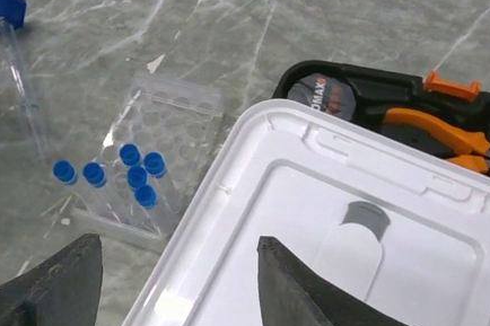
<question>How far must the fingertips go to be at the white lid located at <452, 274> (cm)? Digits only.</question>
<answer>24.1</answer>
